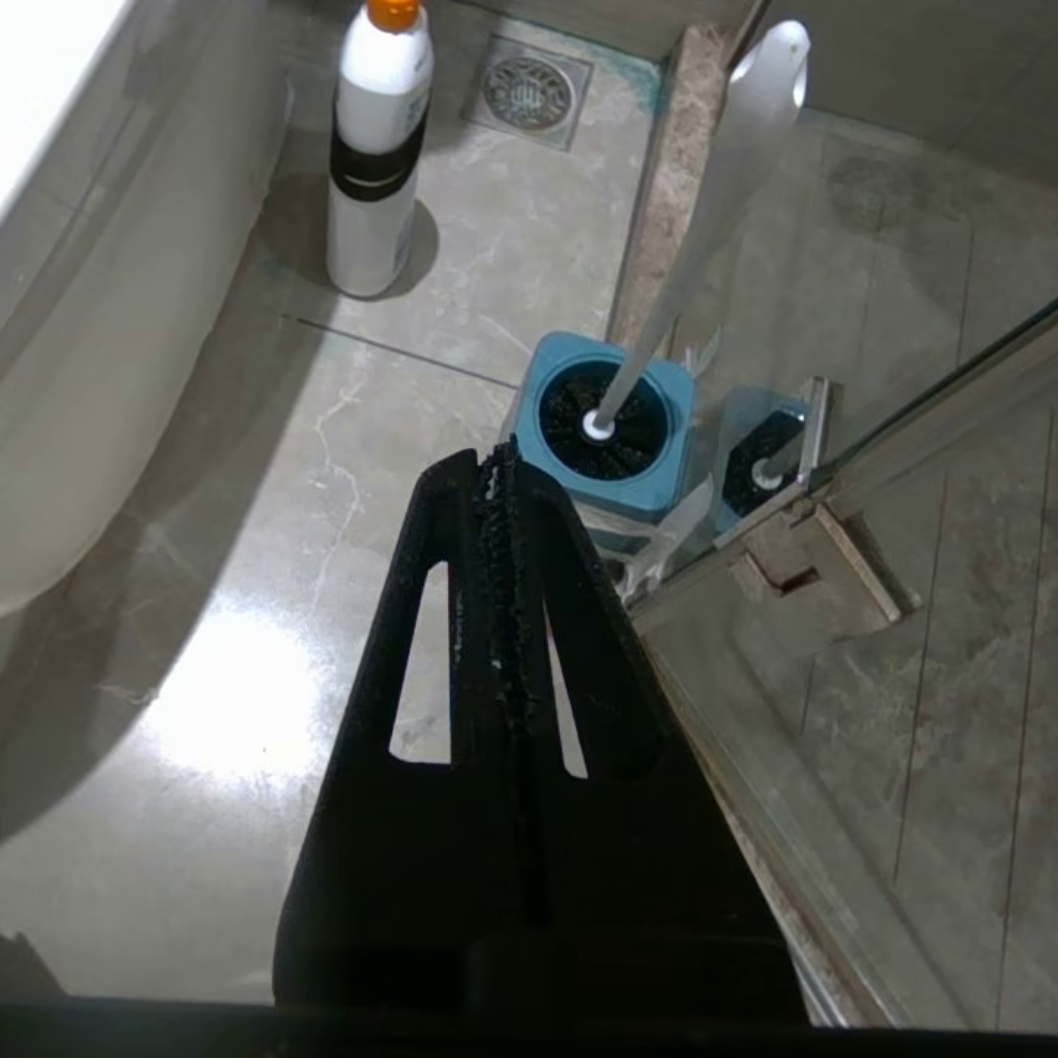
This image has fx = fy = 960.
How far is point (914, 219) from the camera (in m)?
0.803
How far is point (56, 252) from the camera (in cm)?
36.8
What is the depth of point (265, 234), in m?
0.768
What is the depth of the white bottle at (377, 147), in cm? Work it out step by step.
Physical span ≈ 5.7 cm
Edges: (331, 141), (420, 153)
Span in the image = sqrt((420 - 331)^2 + (153 - 141)^2) = 90 px
Distance from the camera = focal length * physical span / span in the image = 960 * 5.7 / 90 = 60.8 cm
